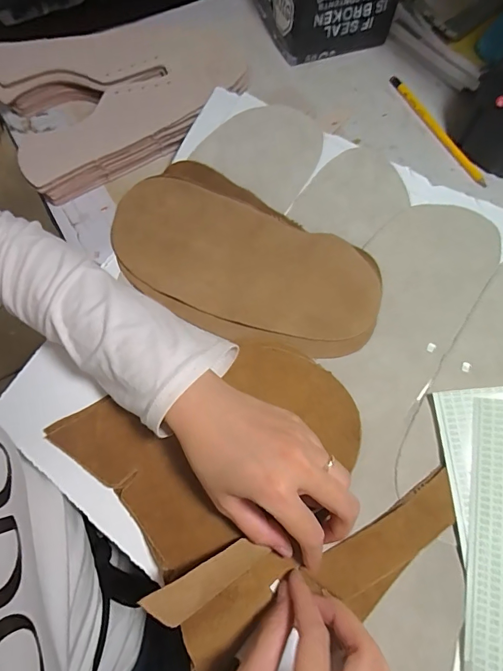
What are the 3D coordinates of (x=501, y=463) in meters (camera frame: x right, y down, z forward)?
(0.175, 0.090, 0.278)

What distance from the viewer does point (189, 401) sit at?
25.0 centimetres

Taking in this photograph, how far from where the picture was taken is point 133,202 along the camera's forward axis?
380 millimetres

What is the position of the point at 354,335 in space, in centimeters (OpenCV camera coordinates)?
(8.7, 0.0, 33.3)

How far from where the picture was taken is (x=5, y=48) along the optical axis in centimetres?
42.1

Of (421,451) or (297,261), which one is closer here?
(421,451)

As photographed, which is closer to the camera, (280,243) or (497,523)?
(497,523)

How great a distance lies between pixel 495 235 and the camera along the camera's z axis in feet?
1.144

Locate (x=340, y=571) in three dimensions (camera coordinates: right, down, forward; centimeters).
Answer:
(6.0, 15.9, 26.7)

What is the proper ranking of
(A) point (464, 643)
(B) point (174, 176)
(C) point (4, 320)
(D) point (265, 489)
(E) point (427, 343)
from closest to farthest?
(D) point (265, 489) → (A) point (464, 643) → (E) point (427, 343) → (B) point (174, 176) → (C) point (4, 320)

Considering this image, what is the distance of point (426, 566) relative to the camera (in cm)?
27.3

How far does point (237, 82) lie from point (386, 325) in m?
0.303

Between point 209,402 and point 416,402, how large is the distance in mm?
169

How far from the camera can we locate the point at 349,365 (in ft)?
1.078

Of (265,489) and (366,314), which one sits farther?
(366,314)

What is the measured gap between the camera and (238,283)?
0.346 metres

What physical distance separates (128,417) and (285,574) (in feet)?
0.522

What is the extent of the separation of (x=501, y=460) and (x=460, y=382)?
6.4 centimetres

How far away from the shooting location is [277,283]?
339 mm

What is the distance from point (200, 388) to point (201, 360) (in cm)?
2.1

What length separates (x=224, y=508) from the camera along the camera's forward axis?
0.831 feet

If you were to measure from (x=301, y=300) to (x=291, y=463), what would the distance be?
0.147 m

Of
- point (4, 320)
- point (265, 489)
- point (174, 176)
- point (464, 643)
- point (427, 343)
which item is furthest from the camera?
point (4, 320)
